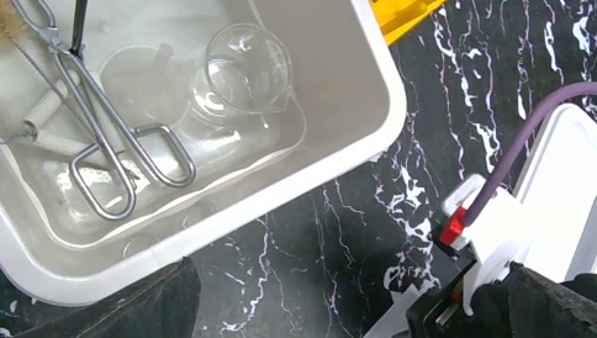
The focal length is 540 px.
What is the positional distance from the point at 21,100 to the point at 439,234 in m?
0.27

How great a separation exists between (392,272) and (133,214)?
218mm

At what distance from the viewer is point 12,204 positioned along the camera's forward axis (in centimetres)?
24.6

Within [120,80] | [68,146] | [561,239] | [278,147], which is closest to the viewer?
[68,146]

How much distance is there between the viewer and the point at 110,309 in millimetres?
107

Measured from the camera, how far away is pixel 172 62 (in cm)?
39.7

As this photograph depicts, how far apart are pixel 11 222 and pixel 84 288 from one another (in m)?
0.04

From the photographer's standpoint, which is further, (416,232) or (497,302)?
(416,232)

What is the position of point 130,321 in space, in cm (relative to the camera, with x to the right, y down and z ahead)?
(-3.3, 3.0, 10.8)

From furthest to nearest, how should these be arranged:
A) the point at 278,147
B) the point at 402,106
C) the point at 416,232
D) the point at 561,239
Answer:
1. the point at 561,239
2. the point at 416,232
3. the point at 278,147
4. the point at 402,106

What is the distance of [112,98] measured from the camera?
38.0cm

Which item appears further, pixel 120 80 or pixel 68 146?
pixel 120 80

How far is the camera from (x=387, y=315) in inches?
17.71

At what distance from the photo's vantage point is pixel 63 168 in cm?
35.2

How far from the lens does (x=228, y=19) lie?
413mm

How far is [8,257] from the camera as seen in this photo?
222mm

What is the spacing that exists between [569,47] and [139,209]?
1.548 ft

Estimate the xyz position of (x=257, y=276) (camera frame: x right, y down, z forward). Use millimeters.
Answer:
(-30, 83, 410)

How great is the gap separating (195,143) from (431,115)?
0.22 metres

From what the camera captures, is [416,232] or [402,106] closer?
[402,106]

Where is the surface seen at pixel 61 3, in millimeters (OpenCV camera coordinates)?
(-154, -108, 376)

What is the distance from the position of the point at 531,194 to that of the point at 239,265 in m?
0.30

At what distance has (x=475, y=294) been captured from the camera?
32.1 cm
